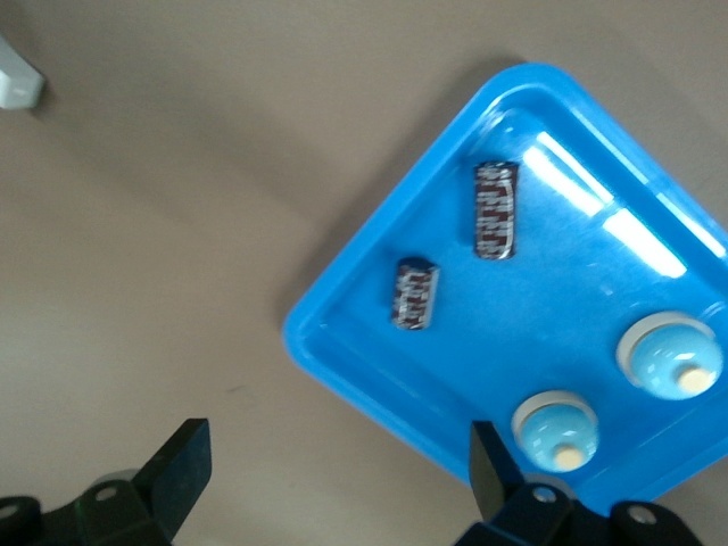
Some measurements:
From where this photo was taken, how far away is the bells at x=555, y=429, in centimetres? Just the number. 33.9
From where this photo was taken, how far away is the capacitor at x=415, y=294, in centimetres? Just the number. 30.6
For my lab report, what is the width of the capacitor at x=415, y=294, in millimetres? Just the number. 29
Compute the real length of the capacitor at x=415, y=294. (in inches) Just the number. 2.0
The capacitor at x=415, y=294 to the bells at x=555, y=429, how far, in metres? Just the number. 0.158
